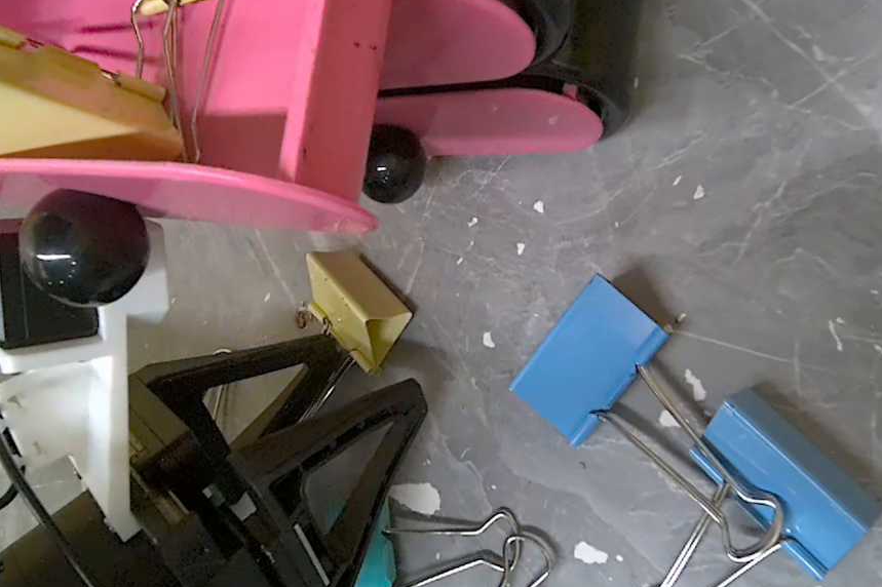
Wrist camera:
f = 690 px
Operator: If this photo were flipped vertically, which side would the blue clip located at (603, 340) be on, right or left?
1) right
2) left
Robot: 1)
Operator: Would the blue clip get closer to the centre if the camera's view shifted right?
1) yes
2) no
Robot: 1)
